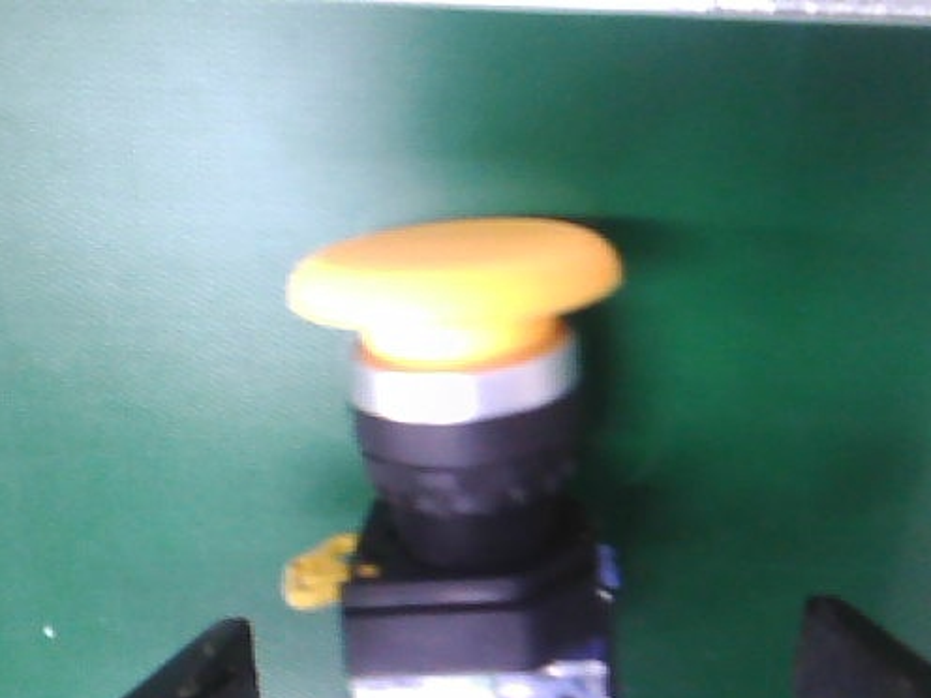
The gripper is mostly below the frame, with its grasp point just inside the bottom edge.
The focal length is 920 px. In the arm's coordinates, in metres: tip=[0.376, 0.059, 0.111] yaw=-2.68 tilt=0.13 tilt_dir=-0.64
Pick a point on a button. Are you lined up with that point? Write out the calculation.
Button: at (472, 509)
Going straight down, the gripper lands at: (545, 665)
Gap right in the image ≈ -0.010 m
Gap up in the image ≈ 0.021 m
Image right, in the arm's axes = (cos(yaw), sin(yaw)) = (cos(-2.68), sin(-2.68)) = (-0.895, -0.445)
Image up, in the arm's axes = (-sin(yaw), cos(yaw)) = (0.445, -0.895)
Move = gap right · image right + gap up · image up = -0.010 · (-0.895, -0.445) + 0.021 · (0.445, -0.895) = (0.018, -0.014) m
New position = tip + move = (0.376, 0.059) + (0.018, -0.014) = (0.394, 0.045) m
Distance to move = √(0.018² + (-0.014)²) = 0.023 m
Lined up (within 0.02 m)? 0.023 ≥ 0.02, so no
